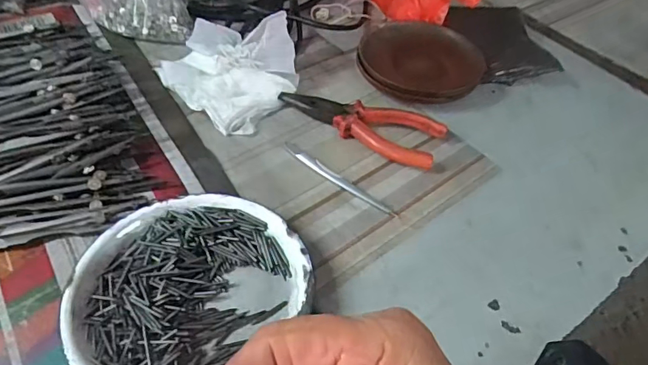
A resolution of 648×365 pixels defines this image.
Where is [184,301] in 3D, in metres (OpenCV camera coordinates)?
(-0.078, 0.067, 0.271)

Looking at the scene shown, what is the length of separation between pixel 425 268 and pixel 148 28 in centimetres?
33.3

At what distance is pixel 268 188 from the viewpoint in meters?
0.349

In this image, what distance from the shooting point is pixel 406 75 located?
0.447 meters

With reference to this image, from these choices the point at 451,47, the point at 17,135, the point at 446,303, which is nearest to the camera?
the point at 446,303

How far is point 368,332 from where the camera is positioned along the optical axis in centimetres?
14.9

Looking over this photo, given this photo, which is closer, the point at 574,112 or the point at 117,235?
the point at 117,235

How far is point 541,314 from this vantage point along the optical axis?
0.967 ft

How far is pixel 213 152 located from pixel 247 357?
0.241m

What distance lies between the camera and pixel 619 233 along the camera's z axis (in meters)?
0.344

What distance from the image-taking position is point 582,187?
37.7 centimetres

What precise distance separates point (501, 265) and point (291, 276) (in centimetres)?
14.2

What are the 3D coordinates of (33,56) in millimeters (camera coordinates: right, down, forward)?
(-226, -98, 379)

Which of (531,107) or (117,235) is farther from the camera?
(531,107)

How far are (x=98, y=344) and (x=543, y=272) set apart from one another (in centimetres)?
27.5

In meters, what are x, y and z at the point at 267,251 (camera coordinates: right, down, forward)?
(-0.036, 0.043, 0.302)

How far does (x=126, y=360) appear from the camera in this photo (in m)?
0.249

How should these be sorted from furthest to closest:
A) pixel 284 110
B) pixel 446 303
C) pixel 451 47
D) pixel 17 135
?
pixel 451 47 → pixel 284 110 → pixel 17 135 → pixel 446 303

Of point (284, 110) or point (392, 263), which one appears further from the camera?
point (284, 110)

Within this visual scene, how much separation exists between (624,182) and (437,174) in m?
0.156

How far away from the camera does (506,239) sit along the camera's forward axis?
335mm

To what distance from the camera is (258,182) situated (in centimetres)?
35.3

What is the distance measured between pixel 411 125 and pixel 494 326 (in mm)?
175
